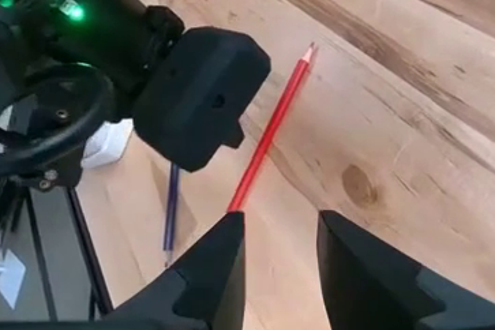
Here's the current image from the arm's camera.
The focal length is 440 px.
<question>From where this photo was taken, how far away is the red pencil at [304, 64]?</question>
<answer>That's 32.5 cm.</answer>
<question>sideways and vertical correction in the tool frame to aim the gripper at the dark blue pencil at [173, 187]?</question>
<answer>Move the gripper 7.4 cm left and 11.2 cm down.</answer>
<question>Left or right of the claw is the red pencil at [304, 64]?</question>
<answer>Right, as far as I can tell.</answer>
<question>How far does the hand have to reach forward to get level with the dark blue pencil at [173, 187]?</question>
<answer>Approximately 26.6 cm.</answer>
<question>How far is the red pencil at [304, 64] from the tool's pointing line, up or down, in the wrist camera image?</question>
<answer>Around 0.3 cm up, I think.</answer>
